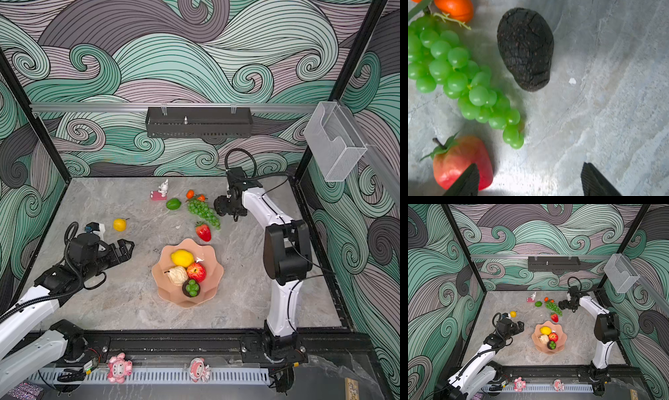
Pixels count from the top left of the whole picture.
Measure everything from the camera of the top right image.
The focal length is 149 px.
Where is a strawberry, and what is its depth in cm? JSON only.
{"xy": [460, 160], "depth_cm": 15.9}
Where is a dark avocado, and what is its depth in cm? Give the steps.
Location: (525, 48)
Endpoints: (497, 46), (553, 52)
Size in pixels = √((553 - 497)² + (52 - 46)²) = 56 px
Physical size ≈ 5.5 cm
Distance from the camera = focal length × physical size / size in pixels = 149 × 5.5 / 56 = 14.6 cm
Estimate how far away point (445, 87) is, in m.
0.155
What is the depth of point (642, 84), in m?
0.172
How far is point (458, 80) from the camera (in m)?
0.143
